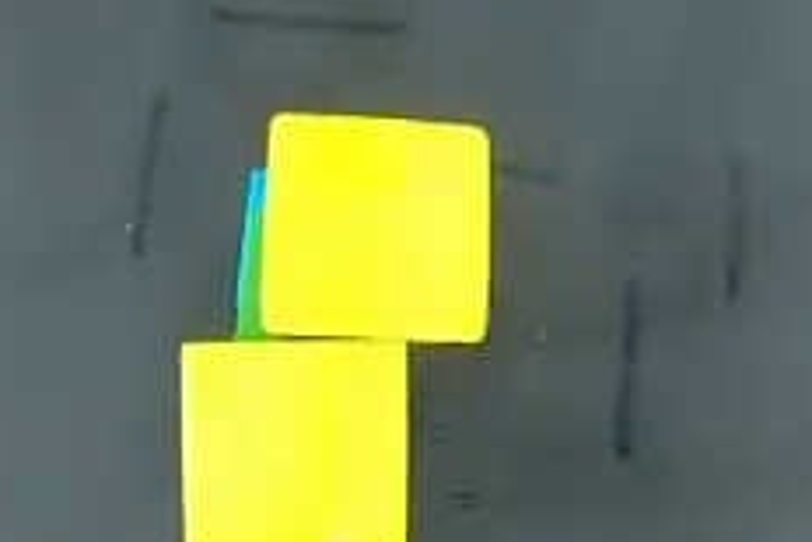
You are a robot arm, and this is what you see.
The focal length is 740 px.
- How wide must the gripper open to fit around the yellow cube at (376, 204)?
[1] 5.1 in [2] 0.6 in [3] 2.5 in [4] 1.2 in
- 4
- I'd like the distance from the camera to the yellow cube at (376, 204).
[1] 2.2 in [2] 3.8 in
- 2
